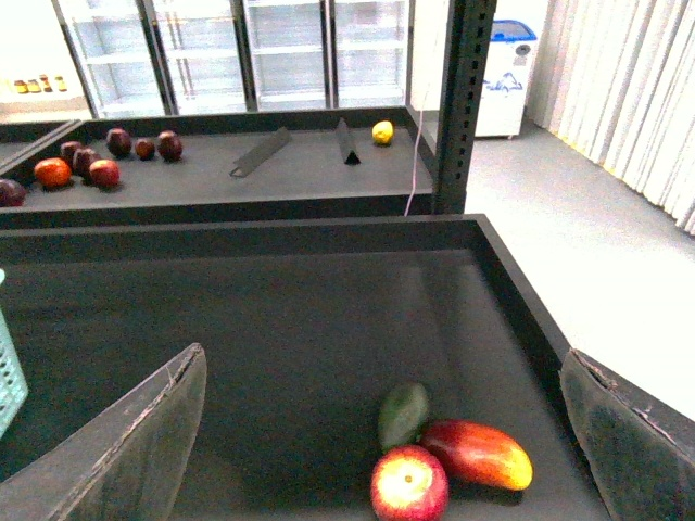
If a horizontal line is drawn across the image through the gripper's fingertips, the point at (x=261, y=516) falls below it.
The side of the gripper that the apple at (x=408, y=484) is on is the right.
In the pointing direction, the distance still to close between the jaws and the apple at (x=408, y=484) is 18.1 cm.
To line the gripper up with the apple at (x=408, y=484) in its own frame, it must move 32.6 cm down.
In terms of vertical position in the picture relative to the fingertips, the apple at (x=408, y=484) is further down.
